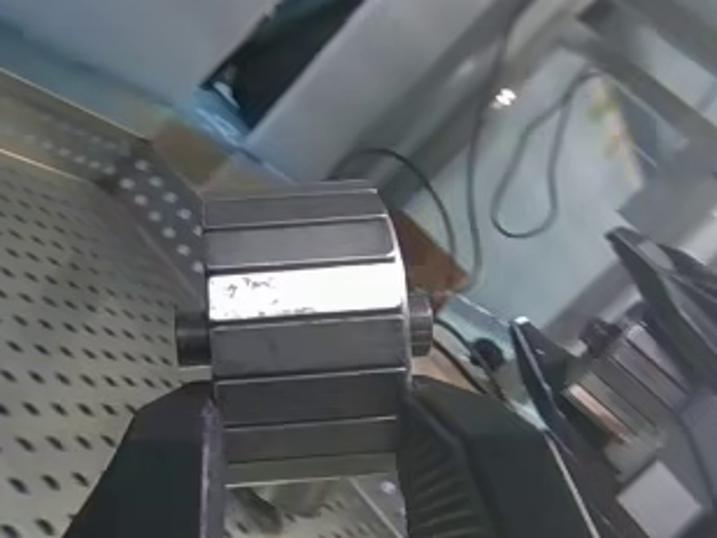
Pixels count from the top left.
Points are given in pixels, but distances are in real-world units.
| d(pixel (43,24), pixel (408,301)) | 0.670 m. |
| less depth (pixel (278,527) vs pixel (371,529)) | Pixel (278,527). |
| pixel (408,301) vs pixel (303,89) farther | Pixel (303,89). |
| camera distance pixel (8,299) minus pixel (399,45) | -0.729 m. |
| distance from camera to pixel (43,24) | 0.699 m. |
